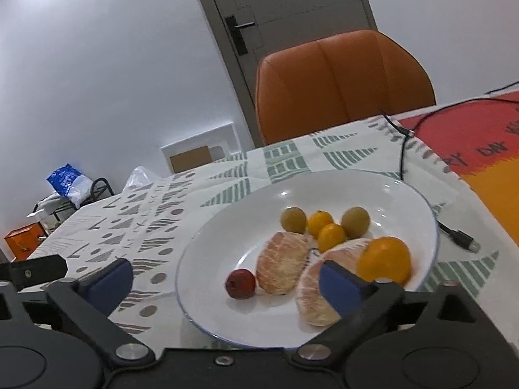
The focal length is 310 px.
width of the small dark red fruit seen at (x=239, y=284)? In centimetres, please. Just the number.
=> 2.4
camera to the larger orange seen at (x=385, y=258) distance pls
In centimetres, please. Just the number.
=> 17.3
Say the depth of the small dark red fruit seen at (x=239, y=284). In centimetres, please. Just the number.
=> 23.1
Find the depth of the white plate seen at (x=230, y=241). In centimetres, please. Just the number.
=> 28.9
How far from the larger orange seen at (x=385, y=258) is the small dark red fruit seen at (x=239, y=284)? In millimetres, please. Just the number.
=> 110
